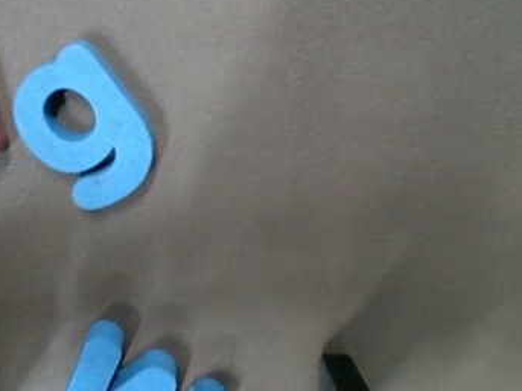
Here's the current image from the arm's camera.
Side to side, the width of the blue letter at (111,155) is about 32 millimeters.
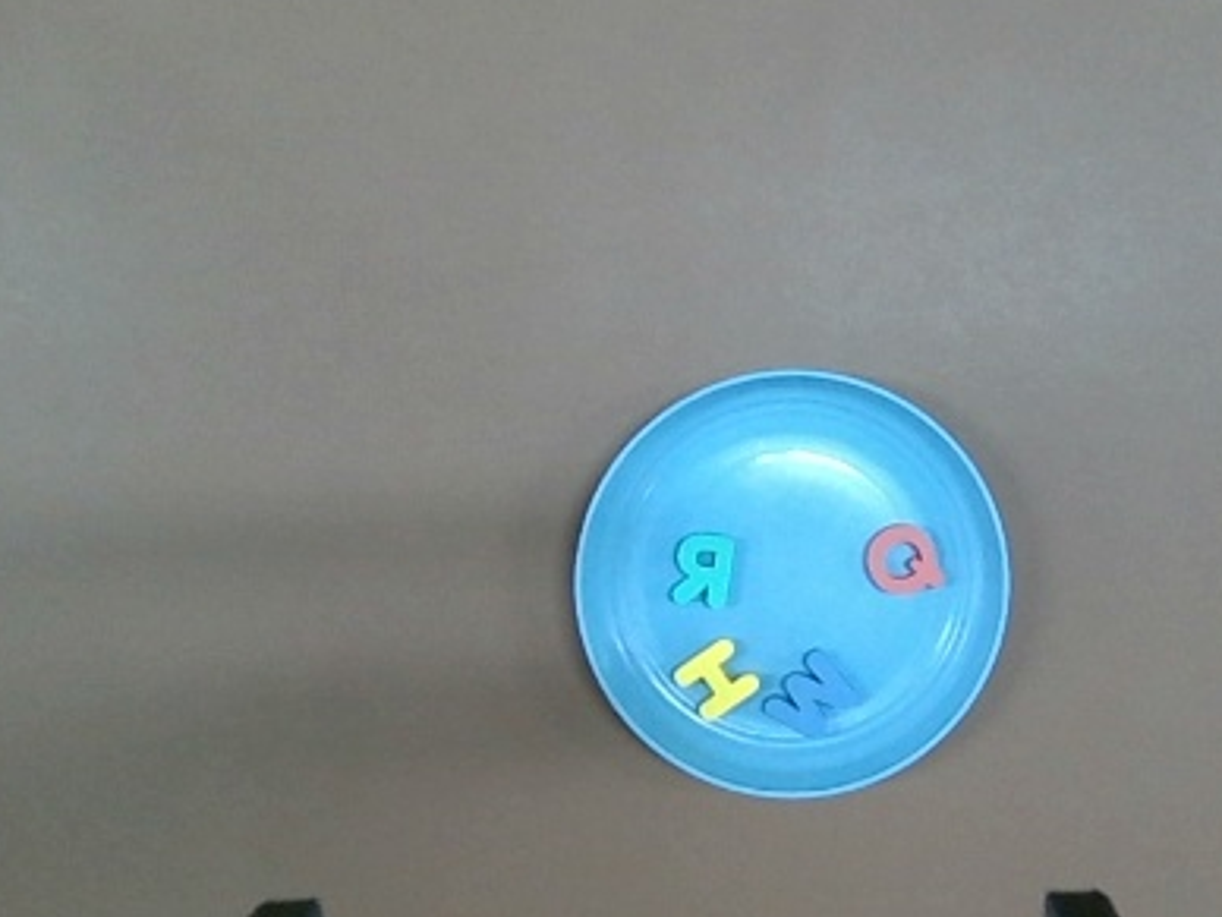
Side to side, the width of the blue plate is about 197 millimeters.
